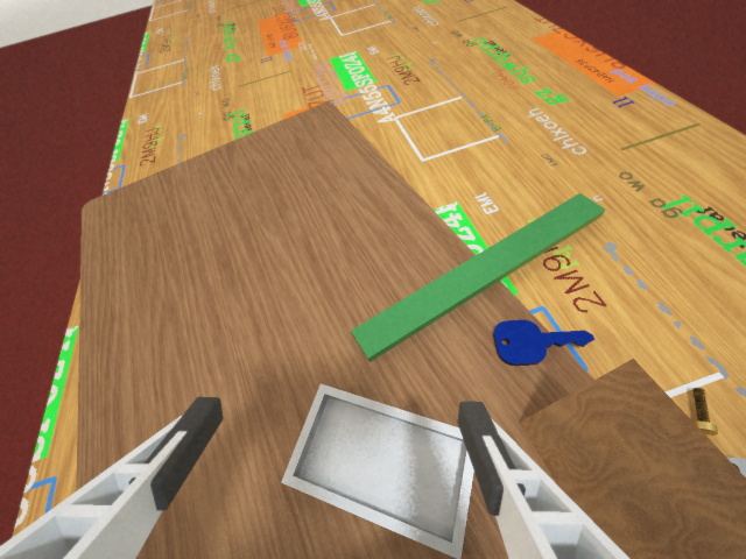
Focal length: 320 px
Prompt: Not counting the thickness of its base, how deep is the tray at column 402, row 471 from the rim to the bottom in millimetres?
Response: 8

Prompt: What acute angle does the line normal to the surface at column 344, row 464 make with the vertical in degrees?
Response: 0

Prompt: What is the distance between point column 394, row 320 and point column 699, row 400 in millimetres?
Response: 144

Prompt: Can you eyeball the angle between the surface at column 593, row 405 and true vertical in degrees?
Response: 29

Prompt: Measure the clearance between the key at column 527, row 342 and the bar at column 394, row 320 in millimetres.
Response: 21

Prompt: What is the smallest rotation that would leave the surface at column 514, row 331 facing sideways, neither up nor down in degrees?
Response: 90

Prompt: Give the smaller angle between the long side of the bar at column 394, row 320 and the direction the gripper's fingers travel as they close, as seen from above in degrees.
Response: 31

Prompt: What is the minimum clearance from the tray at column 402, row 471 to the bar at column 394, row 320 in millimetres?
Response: 20

